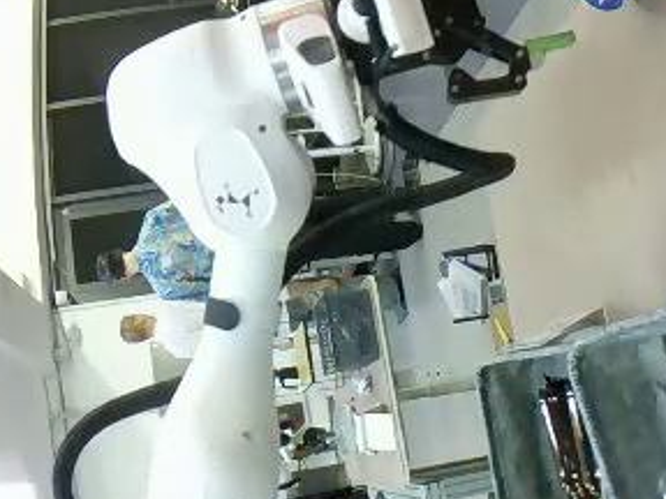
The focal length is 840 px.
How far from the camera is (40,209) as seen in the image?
6.245 metres

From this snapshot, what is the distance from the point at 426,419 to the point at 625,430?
295.8cm

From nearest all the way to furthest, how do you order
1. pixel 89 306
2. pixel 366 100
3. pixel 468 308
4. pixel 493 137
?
pixel 366 100 → pixel 493 137 → pixel 468 308 → pixel 89 306

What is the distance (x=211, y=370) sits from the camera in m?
0.606

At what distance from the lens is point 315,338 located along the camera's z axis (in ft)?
9.113

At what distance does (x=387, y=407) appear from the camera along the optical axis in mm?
2317

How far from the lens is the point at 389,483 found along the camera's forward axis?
92.78 inches

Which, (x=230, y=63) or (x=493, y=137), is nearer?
(x=230, y=63)

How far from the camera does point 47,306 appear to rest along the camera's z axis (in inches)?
244.51

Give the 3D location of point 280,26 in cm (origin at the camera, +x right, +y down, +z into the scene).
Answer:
(-3.8, -15.5, 56.5)

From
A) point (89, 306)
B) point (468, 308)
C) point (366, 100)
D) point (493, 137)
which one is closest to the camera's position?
point (366, 100)

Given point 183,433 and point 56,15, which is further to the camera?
point 56,15

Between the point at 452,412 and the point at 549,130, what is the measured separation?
9.166 feet

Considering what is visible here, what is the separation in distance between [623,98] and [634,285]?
0.172 meters

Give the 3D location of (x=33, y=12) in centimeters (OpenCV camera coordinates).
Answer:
(-249.6, -198.8, 643.4)

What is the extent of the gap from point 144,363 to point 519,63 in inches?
240.67

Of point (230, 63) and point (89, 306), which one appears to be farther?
point (89, 306)

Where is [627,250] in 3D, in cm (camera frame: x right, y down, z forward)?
(26.9, -0.3, 73.1)

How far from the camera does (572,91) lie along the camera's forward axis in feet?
2.633

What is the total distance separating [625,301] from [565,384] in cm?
13.7

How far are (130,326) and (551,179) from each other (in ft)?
15.273

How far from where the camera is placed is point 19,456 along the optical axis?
4884 millimetres

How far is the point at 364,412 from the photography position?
246.1 cm
